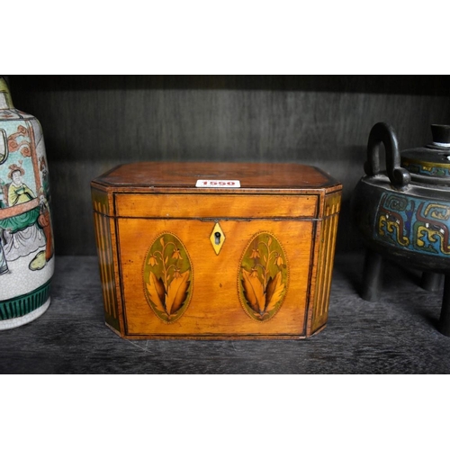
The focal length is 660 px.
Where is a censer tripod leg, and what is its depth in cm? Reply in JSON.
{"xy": [372, 275], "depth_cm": 58.2}
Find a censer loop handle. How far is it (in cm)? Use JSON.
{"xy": [391, 155], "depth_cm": 51.8}
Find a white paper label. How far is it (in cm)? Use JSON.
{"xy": [218, 184], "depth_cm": 50.2}
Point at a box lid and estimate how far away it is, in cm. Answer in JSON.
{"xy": [217, 175], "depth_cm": 53.5}
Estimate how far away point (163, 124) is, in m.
0.64
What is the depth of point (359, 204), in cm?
54.5
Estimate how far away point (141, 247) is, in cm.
50.9
